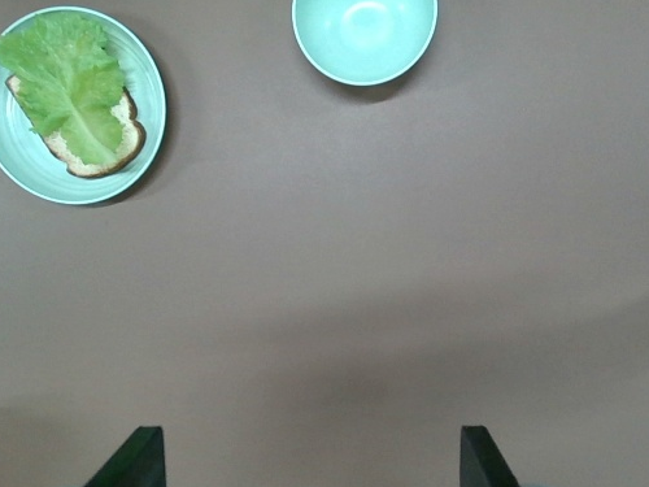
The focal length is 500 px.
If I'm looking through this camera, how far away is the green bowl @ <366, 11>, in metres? 0.499 m
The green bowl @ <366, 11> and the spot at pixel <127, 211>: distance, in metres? 0.325 m
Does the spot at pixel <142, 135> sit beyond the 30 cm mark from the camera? Yes
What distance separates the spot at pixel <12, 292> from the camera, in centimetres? 57.3 cm
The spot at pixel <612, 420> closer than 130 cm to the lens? Yes
